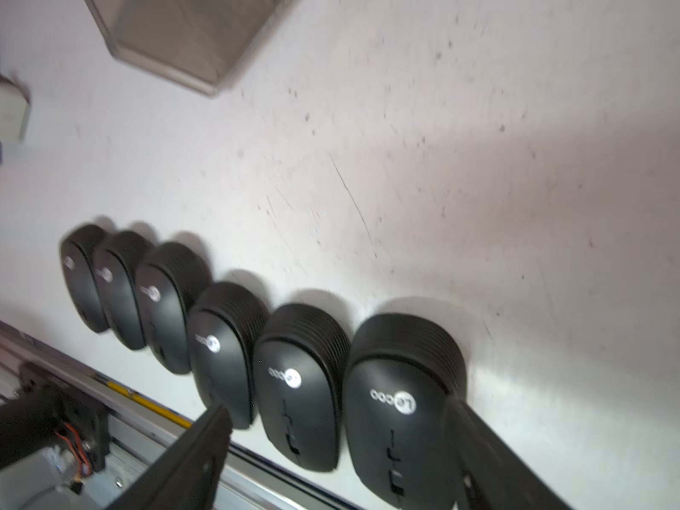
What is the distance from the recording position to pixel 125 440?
0.296 meters

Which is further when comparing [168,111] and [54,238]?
[54,238]

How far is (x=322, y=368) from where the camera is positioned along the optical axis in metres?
0.152

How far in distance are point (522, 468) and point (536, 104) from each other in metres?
0.129

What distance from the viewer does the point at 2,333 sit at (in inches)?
16.14

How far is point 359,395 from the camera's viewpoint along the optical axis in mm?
143

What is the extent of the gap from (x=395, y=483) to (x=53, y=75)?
44.4 cm

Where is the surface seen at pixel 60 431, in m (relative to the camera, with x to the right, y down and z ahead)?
(-0.306, 0.181, 0.315)

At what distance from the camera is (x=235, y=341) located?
17.6cm

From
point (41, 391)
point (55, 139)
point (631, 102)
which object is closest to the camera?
point (631, 102)

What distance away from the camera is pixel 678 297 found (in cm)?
11.0

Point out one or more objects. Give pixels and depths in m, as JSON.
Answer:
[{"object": "small grey-beige staple remover", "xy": [7, 110], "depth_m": 0.319}]

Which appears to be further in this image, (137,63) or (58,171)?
(58,171)

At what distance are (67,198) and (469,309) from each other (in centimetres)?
39.3

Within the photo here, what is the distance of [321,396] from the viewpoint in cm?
15.5

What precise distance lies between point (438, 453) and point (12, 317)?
1.858 ft

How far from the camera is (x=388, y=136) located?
151mm

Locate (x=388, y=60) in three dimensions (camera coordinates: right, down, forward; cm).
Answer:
(2.5, -9.4, 14.7)
